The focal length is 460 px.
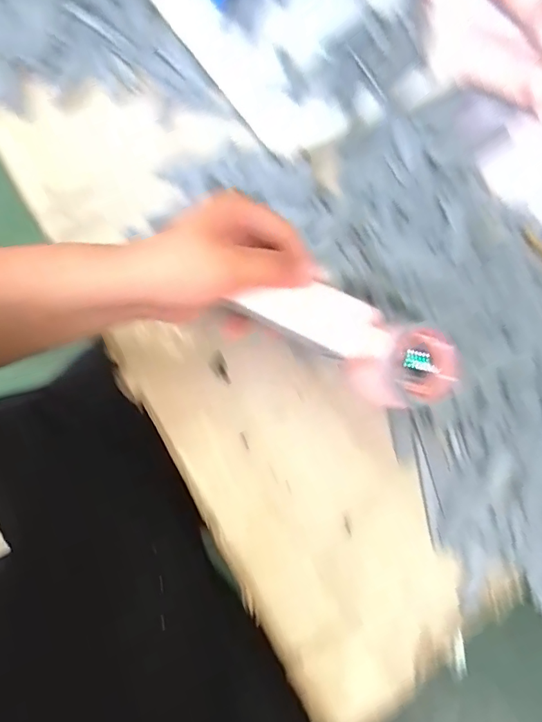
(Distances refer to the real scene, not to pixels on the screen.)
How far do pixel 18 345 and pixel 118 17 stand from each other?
0.461m

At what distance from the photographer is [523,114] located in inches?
19.15

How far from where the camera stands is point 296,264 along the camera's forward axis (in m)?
0.306

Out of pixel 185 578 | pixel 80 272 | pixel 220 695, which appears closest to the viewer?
pixel 80 272

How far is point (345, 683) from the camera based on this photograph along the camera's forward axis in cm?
32.3

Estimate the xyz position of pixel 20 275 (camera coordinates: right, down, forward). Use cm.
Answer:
(-16.8, -5.8, 31.1)

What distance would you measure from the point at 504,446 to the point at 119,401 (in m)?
0.406

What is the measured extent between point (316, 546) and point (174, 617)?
302mm

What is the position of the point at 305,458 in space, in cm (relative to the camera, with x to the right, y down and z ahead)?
(2.8, 8.1, 38.1)

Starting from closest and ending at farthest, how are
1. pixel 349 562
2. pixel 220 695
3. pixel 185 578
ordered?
1. pixel 349 562
2. pixel 220 695
3. pixel 185 578

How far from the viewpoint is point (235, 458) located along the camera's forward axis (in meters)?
0.383

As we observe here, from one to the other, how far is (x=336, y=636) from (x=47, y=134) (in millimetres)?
605

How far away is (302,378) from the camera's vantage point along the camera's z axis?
0.393 m

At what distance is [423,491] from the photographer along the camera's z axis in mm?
372

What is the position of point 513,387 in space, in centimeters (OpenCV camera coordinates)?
(20.5, 2.3, 39.0)

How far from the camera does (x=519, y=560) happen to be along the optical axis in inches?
13.86

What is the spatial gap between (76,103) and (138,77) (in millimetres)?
80

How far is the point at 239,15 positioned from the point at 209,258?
1.407 feet

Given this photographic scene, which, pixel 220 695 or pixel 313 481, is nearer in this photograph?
pixel 313 481

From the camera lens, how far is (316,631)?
33.5 centimetres

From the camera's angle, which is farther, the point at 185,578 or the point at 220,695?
the point at 185,578

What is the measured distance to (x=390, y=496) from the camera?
370mm

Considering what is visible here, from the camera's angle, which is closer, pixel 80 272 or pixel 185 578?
pixel 80 272
